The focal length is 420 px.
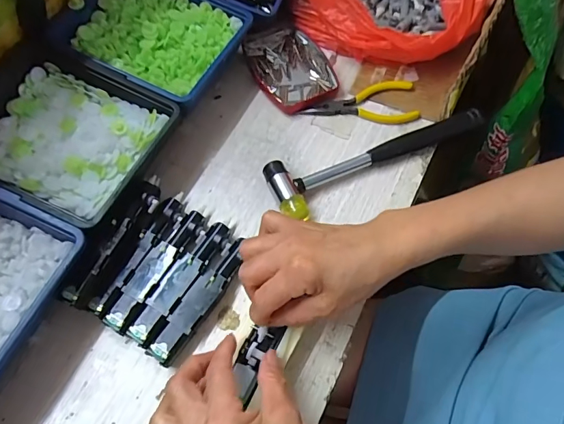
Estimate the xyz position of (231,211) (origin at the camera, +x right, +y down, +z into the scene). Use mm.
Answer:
(-49, 0, 402)

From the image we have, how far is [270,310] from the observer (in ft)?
0.97

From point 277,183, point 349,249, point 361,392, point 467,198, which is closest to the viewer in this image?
point 349,249

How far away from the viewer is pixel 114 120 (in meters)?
0.40

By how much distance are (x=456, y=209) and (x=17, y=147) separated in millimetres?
378

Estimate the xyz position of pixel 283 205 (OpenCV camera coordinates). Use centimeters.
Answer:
(0.1, -0.6, 38.6)

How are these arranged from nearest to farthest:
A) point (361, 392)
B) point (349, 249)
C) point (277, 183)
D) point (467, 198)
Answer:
point (349, 249)
point (467, 198)
point (277, 183)
point (361, 392)

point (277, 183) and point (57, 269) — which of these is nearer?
point (57, 269)

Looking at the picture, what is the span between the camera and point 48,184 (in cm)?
37.3

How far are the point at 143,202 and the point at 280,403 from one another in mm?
209

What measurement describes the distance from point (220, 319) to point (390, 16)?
0.40m

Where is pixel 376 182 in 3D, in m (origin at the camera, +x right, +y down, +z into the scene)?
(0.093, -0.029, 0.413)

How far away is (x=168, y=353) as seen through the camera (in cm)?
32.6

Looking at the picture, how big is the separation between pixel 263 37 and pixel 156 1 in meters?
0.13

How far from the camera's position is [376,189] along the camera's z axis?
410mm

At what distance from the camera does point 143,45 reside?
0.44 metres

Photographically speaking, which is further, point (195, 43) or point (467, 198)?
point (195, 43)

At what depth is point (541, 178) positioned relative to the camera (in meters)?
0.32

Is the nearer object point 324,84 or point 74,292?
point 74,292

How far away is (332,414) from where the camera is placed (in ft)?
1.38

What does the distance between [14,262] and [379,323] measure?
14.11 inches

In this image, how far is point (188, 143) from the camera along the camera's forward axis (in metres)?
0.45

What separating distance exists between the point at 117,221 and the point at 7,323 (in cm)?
10.8
